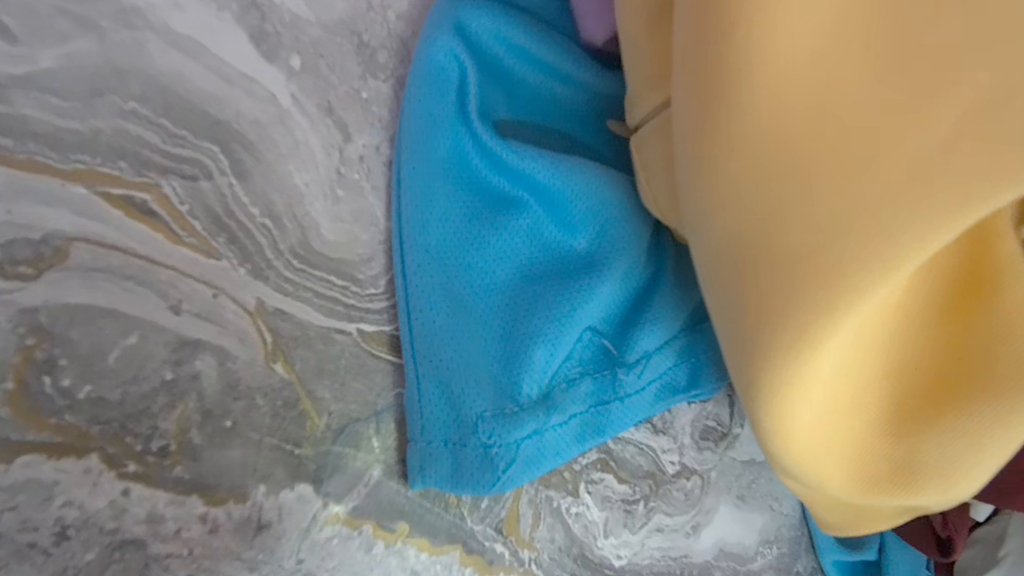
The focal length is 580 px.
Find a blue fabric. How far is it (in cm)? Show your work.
Pixel: (557, 332)
Edge pixels: (422, 31), (580, 453)
Apparent size = sqrt((580 - 422)**2 + (453 - 31)**2) = 451 px
Physical size ~ 10.0 cm
Depth = focal length * physical size / apparent size = 580 * 10.0 / 451 = 12.9 cm
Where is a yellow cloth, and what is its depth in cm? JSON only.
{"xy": [961, 41], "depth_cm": 6.9}
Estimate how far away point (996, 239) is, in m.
0.107
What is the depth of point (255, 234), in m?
0.111
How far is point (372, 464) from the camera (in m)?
0.125
